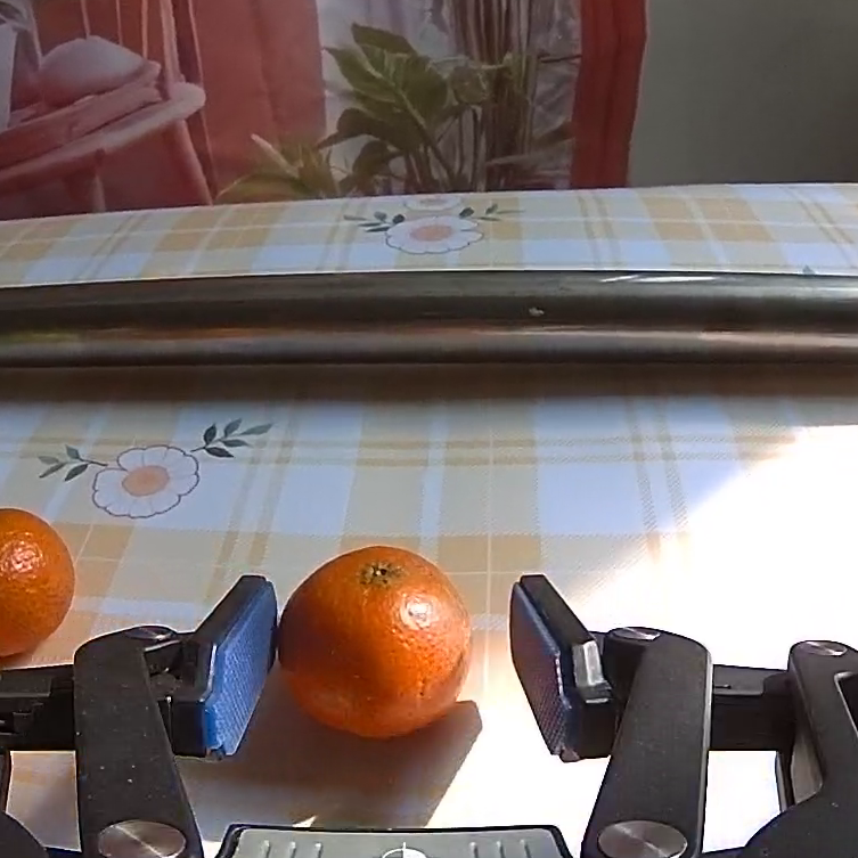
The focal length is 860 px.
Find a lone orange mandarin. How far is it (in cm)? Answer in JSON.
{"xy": [377, 642], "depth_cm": 15.0}
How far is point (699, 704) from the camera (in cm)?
7.8
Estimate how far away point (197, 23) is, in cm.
64.4
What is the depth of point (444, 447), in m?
0.234
